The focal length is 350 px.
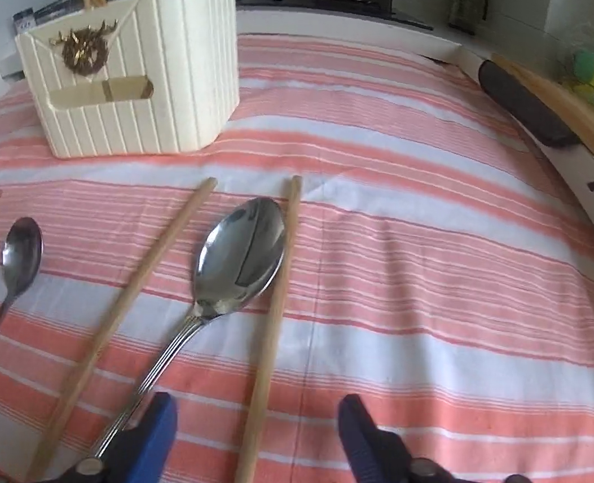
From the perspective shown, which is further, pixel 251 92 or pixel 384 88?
pixel 384 88

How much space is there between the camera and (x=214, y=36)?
21.7 centimetres

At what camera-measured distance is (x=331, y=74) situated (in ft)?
1.324

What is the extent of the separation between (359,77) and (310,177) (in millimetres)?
254

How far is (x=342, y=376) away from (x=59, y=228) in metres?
0.192

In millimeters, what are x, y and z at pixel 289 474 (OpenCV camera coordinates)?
(-1, 84, 107)

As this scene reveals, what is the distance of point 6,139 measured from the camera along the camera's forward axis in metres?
0.289

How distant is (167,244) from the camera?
0.582 feet

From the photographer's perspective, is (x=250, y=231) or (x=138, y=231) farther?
(x=138, y=231)

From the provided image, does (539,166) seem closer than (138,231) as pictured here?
No

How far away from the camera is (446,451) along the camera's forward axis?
0.113 metres

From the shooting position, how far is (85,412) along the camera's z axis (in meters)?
0.112

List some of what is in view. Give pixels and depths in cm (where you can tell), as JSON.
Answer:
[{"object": "wooden board", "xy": [584, 114]}, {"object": "pale chopstick", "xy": [271, 345], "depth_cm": 14.5}, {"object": "cream utensil holder", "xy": [148, 85], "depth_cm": 20.6}, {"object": "large spoon", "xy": [241, 254], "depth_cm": 16.1}, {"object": "small spoon", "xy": [21, 254], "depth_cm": 15.4}]

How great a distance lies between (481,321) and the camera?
16.2cm

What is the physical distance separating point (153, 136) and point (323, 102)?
16.6cm

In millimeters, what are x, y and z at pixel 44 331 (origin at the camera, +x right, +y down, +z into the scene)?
(-126, 40, 136)

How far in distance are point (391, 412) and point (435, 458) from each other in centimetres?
2.8

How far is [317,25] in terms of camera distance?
0.558 meters
